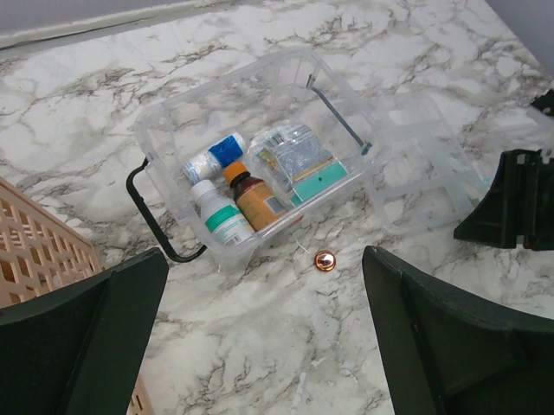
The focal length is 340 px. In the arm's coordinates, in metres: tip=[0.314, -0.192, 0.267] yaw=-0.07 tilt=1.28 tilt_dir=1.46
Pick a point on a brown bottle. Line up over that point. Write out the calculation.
Brown bottle: pixel (254, 198)
Going straight down, the gripper lands at: (240, 315)
Gap right in the image ≈ 0.009 m
Gap up in the image ≈ 0.123 m
Image right, in the arm's axes = (cos(yaw), sin(yaw)) = (cos(-0.07), sin(-0.07)) = (0.998, -0.070)
Image up, in the arm's axes = (-sin(yaw), cos(yaw)) = (0.070, 0.998)
Move = gap right × image right + gap up × image up = 0.009 × (0.998, -0.070) + 0.123 × (0.070, 0.998) = (0.018, 0.122) m
Goal = tip + move = (0.314, -0.192) + (0.018, 0.122) = (0.332, -0.070) m
Distance to move = √(0.018² + 0.122²) = 0.123 m
Already lined up (within 0.02 m)? 0.123 ≥ 0.02, so no
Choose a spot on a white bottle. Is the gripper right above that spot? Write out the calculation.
White bottle: pixel (222, 216)
Going straight down, the gripper lands at: (240, 315)
Gap right in the image ≈ -0.026 m
Gap up in the image ≈ 0.098 m
Image right, in the arm's axes = (cos(yaw), sin(yaw)) = (cos(-0.07), sin(-0.07)) = (0.998, -0.070)
Image up, in the arm's axes = (-sin(yaw), cos(yaw)) = (0.070, 0.998)
Move = gap right × image right + gap up × image up = -0.026 × (0.998, -0.070) + 0.098 × (0.070, 0.998) = (-0.019, 0.100) m
Goal = tip + move = (0.314, -0.192) + (-0.019, 0.100) = (0.295, -0.092) m
Distance to move = √((-0.019)² + 0.100²) = 0.102 m
Lined up (within 0.02 m)? 0.102 ≥ 0.02, so no
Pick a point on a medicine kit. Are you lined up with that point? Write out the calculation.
Medicine kit: pixel (281, 116)
Going straight down, the gripper lands at: (240, 315)
Gap right in the image ≈ 0.047 m
Gap up in the image ≈ 0.273 m
Image right, in the arm's axes = (cos(yaw), sin(yaw)) = (cos(-0.07), sin(-0.07)) = (0.998, -0.070)
Image up, in the arm's axes = (-sin(yaw), cos(yaw)) = (0.070, 0.998)
Move = gap right × image right + gap up × image up = 0.047 × (0.998, -0.070) + 0.273 × (0.070, 0.998) = (0.066, 0.269) m
Goal = tip + move = (0.314, -0.192) + (0.066, 0.269) = (0.380, 0.077) m
Distance to move = √(0.066² + 0.269²) = 0.277 m
Lined up (within 0.02 m)? 0.277 ≥ 0.02, so no
